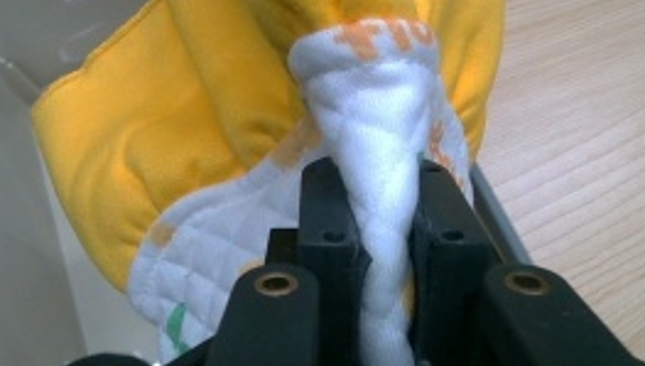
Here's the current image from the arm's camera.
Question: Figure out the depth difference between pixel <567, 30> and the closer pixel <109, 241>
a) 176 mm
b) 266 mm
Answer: a

